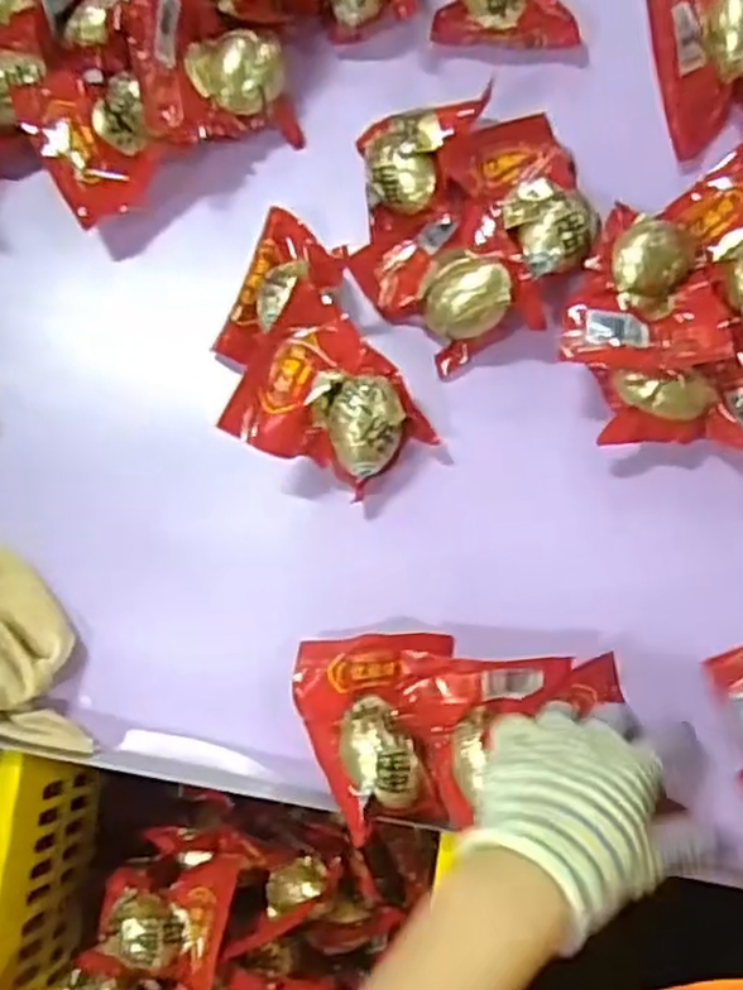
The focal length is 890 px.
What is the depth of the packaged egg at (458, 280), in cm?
54.5
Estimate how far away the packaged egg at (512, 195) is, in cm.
54.3
